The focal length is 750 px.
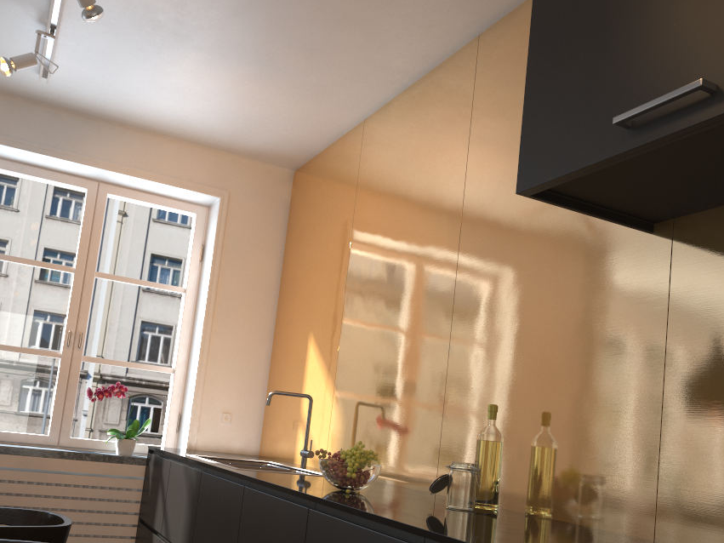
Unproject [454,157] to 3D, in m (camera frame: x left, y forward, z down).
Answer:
(-0.39, 3.24, -0.48)

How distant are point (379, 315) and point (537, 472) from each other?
4.56 feet

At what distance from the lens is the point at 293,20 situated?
331cm

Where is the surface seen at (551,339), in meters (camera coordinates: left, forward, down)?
(-0.62, 2.43, 0.22)

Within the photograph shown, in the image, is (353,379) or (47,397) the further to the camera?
(47,397)

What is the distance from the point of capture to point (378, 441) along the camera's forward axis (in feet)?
11.0

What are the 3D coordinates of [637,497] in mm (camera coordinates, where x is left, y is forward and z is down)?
(-744, 1980, 608)

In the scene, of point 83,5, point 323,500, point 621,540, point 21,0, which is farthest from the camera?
point 21,0

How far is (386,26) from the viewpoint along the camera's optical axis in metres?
3.28

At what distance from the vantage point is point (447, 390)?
292cm

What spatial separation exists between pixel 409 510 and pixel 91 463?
9.39 feet

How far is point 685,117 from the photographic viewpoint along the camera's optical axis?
4.93 feet

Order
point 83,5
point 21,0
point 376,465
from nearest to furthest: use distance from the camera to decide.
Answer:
point 376,465 → point 83,5 → point 21,0

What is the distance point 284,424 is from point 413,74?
2.11 metres

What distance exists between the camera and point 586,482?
2158mm

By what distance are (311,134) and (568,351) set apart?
2.56 m

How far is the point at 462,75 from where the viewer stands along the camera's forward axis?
131 inches

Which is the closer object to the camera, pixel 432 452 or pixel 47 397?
pixel 432 452

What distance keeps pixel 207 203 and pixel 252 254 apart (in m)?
0.47

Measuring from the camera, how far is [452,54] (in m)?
3.44

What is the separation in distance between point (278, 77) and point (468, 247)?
4.79ft

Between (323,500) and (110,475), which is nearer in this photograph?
(323,500)

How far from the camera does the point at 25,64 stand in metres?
3.52
